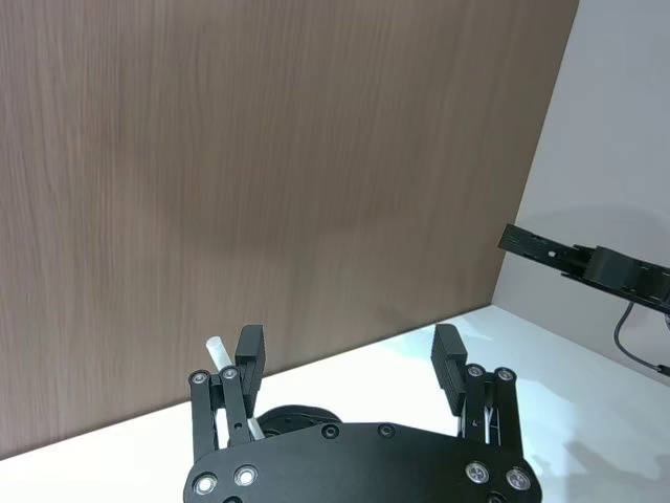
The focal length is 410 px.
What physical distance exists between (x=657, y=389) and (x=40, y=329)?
86.4 cm

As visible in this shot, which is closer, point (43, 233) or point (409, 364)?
point (43, 233)

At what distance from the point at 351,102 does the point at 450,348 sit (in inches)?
14.45

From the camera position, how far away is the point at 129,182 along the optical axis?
0.343 m

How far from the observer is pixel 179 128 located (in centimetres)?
35.3

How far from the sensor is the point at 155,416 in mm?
432

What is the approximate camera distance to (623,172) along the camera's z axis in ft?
2.237

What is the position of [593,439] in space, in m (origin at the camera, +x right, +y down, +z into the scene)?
(0.332, 0.238, 0.522)

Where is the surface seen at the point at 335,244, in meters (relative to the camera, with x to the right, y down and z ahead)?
(0.002, -0.011, 0.526)

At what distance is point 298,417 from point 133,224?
21.6cm

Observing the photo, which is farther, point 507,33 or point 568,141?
point 568,141

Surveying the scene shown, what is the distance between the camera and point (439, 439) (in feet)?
0.364

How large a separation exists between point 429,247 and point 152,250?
430 millimetres

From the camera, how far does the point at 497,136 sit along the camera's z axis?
67.7 cm

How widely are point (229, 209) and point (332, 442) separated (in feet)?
1.102

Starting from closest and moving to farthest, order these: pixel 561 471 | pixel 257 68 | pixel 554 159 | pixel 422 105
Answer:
pixel 257 68, pixel 561 471, pixel 422 105, pixel 554 159

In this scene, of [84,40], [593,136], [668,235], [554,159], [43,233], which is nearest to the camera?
[84,40]

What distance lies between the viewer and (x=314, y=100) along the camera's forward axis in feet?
1.413

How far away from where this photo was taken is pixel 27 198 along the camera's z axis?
0.992 feet

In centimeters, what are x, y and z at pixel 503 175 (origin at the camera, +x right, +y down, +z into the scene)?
(30.1, -13.9, 73.2)

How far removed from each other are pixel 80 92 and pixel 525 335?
0.771 meters

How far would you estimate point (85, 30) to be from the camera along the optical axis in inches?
11.29

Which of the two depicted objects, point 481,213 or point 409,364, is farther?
point 481,213
